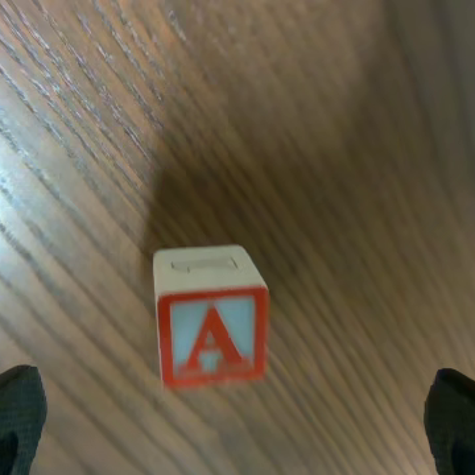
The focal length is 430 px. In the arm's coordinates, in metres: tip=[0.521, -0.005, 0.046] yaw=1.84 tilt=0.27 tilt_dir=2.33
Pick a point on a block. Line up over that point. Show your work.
Block: at (211, 292)
Going straight down, the gripper lands at: (207, 334)
Error right in the image ≈ 0.001 m
Error up in the image ≈ 0.012 m
Image right, in the arm's axes = (cos(yaw), sin(yaw)) = (cos(1.84), sin(1.84)) = (-0.266, 0.964)
Image up, in the arm's axes = (-sin(yaw), cos(yaw)) = (-0.964, -0.266)
Move = error right * image right + error up * image up = 0.001 * (-0.266, 0.964) + 0.012 * (-0.964, -0.266) = (-0.012, -0.002) m
New position = tip + move = (0.521, -0.005) + (-0.012, -0.002) = (0.509, -0.007) m
Distance to move = sqrt((-0.012)^2 + (-0.002)^2) = 0.012 m
Lined up to begin with (within 0.02 m)? 0.012 < 0.02, so yes
